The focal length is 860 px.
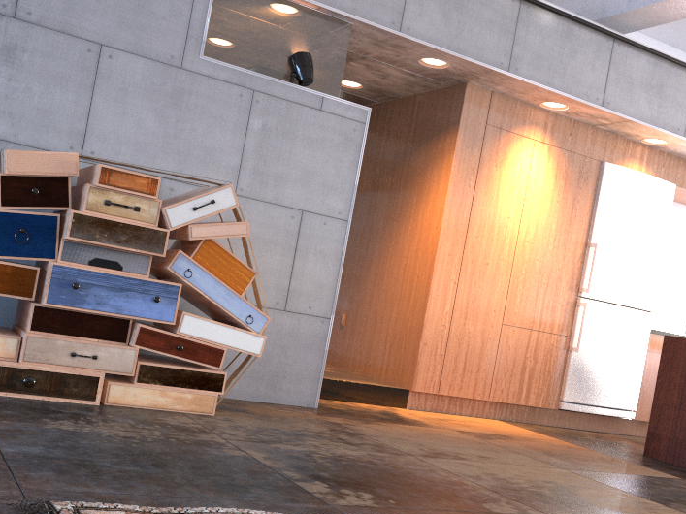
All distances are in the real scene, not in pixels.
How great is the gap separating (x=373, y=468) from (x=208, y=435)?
0.82 meters

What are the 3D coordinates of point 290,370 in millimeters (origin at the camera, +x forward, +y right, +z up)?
(5875, -360, -785)

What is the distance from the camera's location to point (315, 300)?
19.5ft

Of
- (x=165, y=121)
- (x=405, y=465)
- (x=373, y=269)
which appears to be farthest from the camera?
(x=373, y=269)

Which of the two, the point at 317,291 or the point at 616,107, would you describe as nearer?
the point at 317,291

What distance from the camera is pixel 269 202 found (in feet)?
18.9

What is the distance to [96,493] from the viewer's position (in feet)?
8.99

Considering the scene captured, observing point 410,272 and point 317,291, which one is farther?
point 410,272

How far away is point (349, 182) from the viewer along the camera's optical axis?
19.8 feet

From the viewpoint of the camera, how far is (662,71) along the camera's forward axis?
745cm

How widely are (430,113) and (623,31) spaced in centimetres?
178

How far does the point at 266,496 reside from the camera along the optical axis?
3113 millimetres

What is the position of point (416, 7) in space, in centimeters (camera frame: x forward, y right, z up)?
(625, 53, 179)

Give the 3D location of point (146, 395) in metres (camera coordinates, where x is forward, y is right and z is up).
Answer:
(4.62, -1.07, -0.75)

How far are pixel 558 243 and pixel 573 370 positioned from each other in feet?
3.80

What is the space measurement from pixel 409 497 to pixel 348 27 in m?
3.69

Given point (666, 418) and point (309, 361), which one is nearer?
point (309, 361)

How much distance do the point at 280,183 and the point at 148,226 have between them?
1395 mm

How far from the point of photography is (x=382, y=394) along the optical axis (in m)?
6.88

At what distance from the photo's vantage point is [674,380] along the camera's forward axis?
6577mm

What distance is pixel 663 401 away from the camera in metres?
6.63

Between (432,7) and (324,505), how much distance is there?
426 cm

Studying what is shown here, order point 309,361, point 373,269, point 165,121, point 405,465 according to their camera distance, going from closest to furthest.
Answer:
point 405,465 < point 165,121 < point 309,361 < point 373,269
